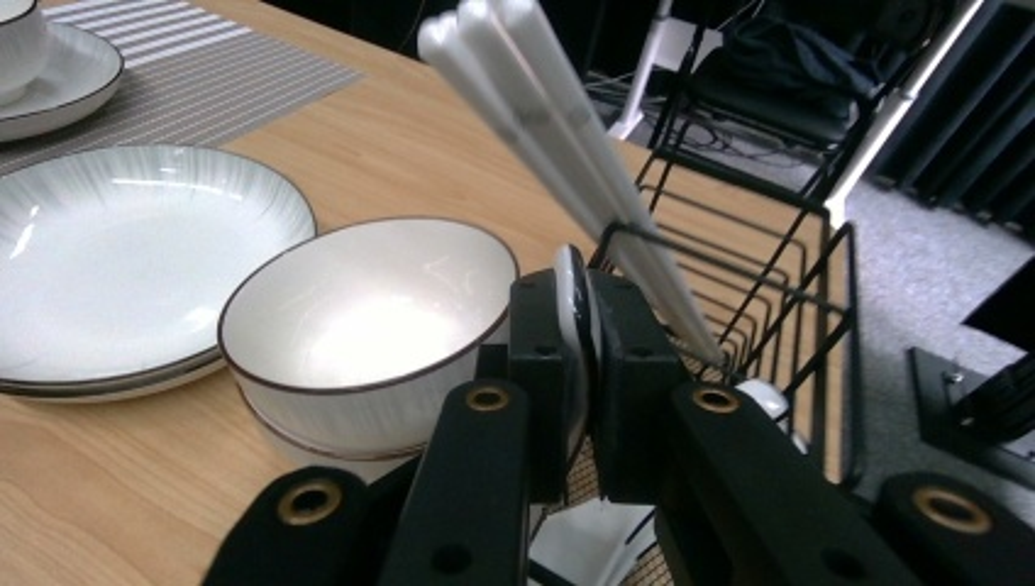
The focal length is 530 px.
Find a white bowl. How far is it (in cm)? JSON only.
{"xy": [369, 321], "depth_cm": 24.4}
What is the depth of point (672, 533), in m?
0.07
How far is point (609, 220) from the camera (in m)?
0.17
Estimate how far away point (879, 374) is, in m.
1.25
